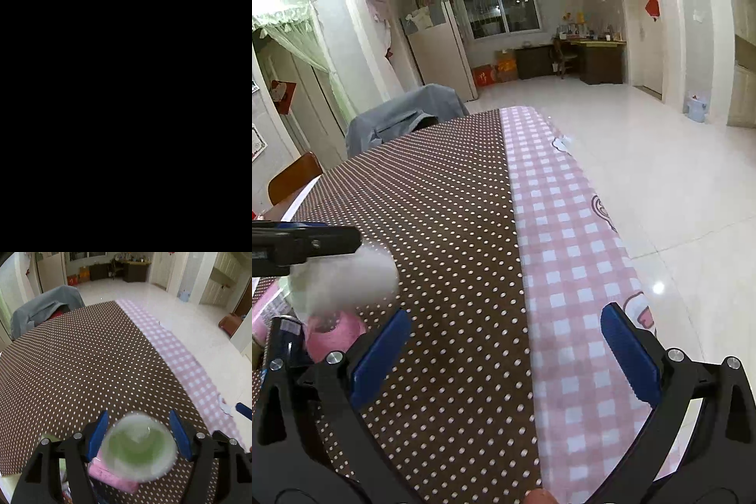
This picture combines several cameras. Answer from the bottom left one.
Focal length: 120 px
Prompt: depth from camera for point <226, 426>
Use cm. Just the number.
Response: 18.6

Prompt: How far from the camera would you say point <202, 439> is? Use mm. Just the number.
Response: 60

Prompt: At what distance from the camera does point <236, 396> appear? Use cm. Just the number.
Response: 101.5

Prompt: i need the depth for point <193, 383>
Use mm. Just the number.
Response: 245

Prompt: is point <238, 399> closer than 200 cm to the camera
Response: Yes

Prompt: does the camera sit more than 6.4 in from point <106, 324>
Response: Yes

